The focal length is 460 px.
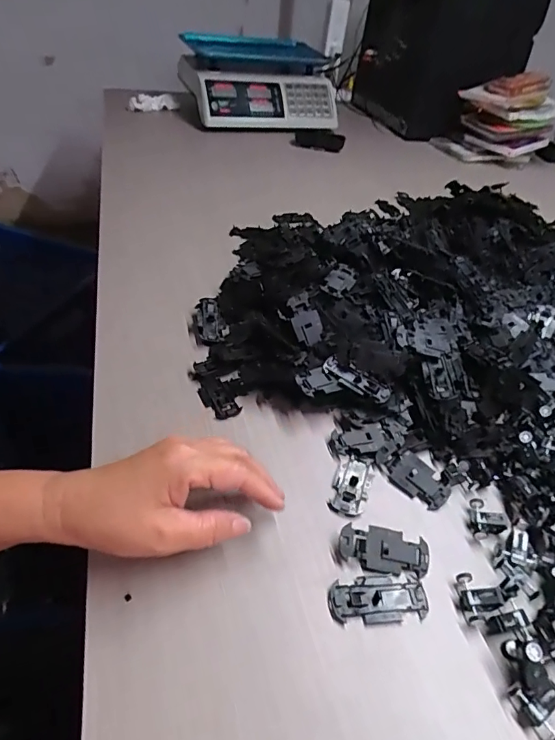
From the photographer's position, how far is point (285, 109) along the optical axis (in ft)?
3.537

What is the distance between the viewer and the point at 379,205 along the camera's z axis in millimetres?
847

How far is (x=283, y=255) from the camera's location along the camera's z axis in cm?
56.5

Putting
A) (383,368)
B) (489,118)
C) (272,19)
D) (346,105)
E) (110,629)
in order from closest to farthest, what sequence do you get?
(110,629) → (383,368) → (489,118) → (346,105) → (272,19)

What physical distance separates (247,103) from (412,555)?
1.043 meters

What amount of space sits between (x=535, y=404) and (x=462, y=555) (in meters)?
0.166

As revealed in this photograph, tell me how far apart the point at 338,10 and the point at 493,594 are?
1.411m

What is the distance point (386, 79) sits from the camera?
1.173 m

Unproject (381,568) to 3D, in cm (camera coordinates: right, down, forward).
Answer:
(7.4, 14.1, 33.0)

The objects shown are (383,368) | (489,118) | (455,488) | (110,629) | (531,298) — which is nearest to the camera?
(110,629)

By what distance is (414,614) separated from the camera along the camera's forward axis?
0.313 meters

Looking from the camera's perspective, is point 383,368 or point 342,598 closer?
point 342,598

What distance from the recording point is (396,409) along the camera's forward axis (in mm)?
442

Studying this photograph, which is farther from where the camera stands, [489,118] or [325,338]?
[489,118]

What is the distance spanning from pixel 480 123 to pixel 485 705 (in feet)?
3.668

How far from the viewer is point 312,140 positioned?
3.502 feet

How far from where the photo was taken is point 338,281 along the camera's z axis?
50.1 centimetres

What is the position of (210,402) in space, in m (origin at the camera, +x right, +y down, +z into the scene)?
(-0.063, 0.031, 0.438)

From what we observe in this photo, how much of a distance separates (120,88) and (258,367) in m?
1.275

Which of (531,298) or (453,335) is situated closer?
(453,335)

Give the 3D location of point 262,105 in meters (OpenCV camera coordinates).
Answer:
(-0.033, -0.607, 1.063)

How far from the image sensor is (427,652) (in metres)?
0.295

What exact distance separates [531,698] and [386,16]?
1.332 meters
